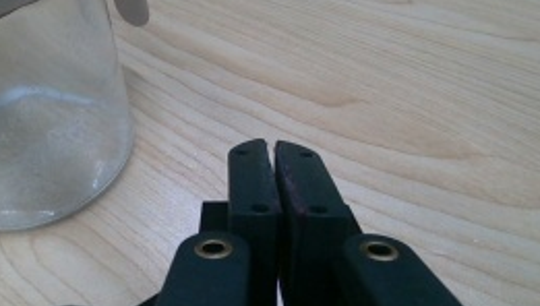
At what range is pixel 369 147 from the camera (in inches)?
7.06

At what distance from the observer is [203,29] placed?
0.232 meters

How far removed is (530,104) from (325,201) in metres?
0.163

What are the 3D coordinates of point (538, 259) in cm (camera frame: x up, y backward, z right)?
(-3.4, -14.9, 8.5)

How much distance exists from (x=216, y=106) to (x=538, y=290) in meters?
0.131

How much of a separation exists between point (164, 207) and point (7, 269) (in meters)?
0.053

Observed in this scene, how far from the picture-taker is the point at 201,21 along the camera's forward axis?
9.34 inches

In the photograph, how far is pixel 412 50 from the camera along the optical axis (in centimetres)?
22.7

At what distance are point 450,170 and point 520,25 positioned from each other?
121 mm

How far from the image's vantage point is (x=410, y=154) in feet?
0.585

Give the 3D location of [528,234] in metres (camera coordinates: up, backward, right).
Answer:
(-0.027, -0.156, 0.086)

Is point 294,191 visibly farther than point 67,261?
No

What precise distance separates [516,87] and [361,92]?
7.0cm

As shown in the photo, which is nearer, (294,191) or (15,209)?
(294,191)

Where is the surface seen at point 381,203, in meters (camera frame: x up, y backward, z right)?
(-0.018, -0.161, 0.039)

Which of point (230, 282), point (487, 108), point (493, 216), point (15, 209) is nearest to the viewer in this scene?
point (230, 282)

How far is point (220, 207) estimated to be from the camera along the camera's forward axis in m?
0.089

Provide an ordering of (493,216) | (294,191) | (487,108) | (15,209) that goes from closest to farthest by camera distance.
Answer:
(294,191), (15,209), (493,216), (487,108)

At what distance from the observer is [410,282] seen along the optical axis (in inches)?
2.51

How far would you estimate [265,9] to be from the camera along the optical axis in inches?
9.78

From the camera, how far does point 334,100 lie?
0.649 feet

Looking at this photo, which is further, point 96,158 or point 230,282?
point 96,158

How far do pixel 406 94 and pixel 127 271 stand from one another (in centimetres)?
13.9
